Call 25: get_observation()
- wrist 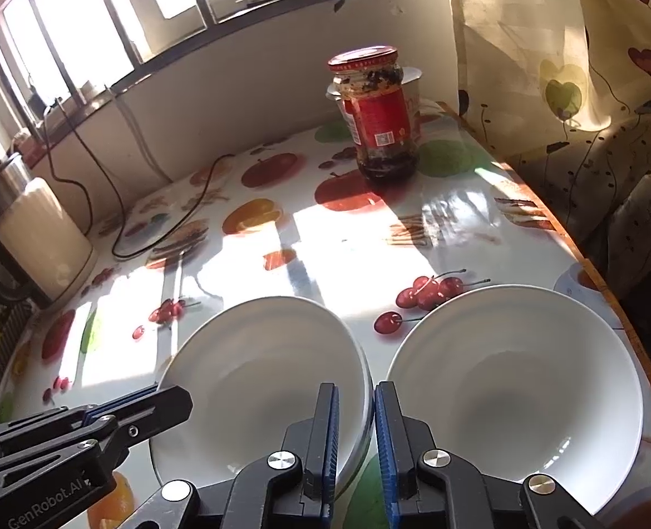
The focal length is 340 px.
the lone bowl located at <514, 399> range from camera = 0.14 metres.
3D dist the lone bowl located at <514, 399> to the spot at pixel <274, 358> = 0.12 metres.
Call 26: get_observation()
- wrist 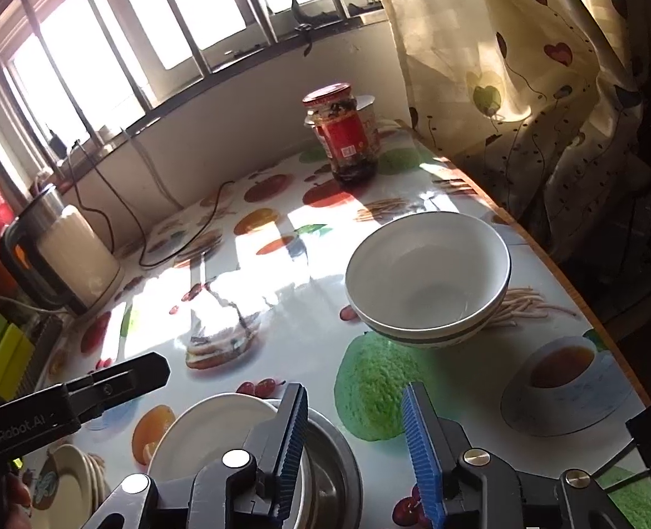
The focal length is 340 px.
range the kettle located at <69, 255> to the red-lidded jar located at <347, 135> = 0.49 metres.
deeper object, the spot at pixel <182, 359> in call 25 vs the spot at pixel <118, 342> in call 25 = The spot at pixel <118, 342> in call 25.
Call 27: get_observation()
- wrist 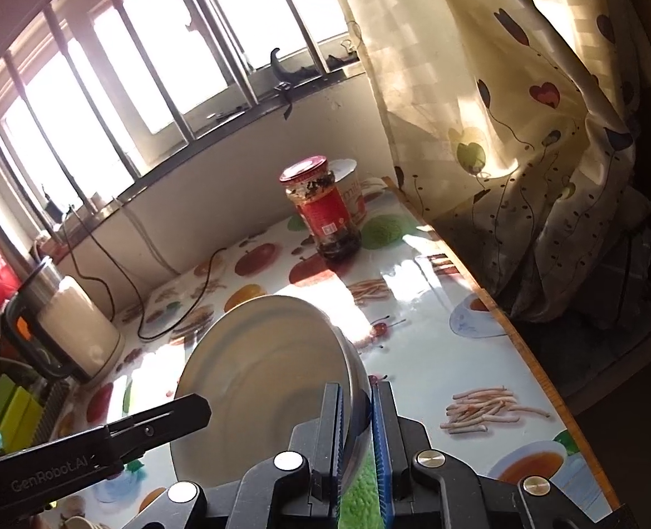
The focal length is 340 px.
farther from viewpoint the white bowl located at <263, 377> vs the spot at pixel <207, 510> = The white bowl located at <263, 377>.
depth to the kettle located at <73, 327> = 0.48 metres.
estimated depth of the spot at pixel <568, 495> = 0.14 metres.
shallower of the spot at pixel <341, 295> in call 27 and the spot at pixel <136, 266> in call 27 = The spot at pixel <341, 295> in call 27.
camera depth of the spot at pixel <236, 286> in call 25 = 0.30 metres.
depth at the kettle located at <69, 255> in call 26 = 0.47 metres.
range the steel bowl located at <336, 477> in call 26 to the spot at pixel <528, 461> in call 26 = 0.11 metres.
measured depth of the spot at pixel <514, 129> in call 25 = 0.38 metres.
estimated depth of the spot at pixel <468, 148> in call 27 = 0.43 metres.
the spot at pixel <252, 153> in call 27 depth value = 0.62 metres.
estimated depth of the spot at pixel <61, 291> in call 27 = 0.48 metres.
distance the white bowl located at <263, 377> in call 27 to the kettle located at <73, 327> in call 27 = 0.52 metres.
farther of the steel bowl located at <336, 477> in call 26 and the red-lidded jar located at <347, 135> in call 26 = The red-lidded jar.
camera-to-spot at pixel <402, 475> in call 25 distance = 0.07 metres.
